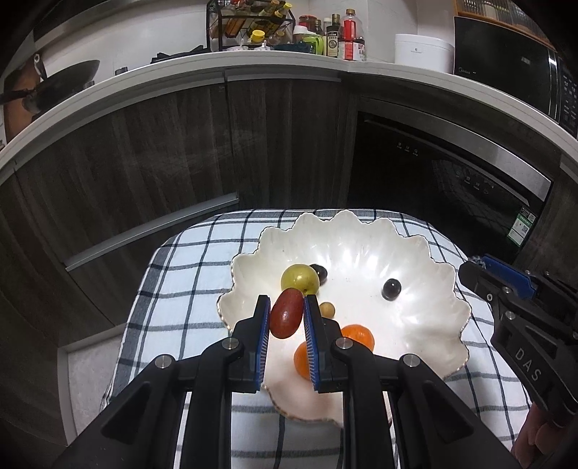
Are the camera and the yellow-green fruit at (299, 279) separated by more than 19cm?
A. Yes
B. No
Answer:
A
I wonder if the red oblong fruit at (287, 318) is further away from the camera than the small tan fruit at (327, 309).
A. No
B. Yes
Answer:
A
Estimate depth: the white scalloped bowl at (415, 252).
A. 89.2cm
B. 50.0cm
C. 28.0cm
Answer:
C
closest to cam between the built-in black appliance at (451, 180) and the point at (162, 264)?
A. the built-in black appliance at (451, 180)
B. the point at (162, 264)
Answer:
B
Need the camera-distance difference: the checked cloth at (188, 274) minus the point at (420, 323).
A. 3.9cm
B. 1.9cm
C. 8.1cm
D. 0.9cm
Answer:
C
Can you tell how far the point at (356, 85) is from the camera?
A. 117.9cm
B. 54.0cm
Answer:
B
